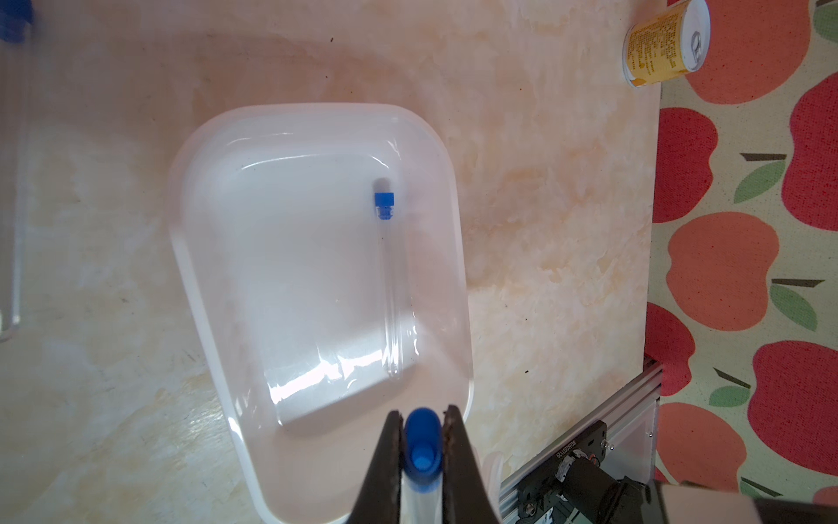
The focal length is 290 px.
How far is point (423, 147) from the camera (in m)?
0.199
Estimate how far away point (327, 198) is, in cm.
22.4
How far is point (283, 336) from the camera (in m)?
0.223
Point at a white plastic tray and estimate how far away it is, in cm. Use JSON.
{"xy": [277, 171], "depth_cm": 20.6}
